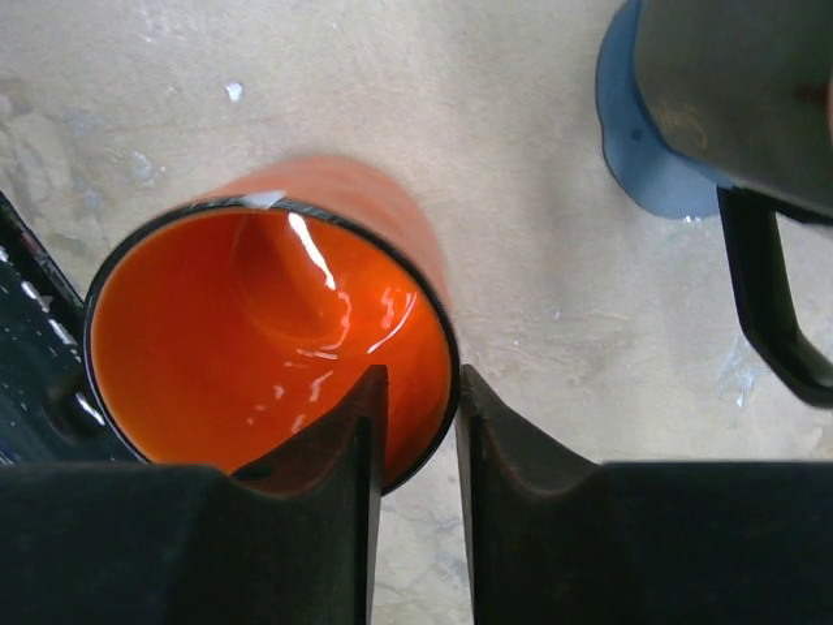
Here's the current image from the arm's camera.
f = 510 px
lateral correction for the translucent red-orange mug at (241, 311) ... left
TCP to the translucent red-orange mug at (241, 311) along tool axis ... 3 centimeters
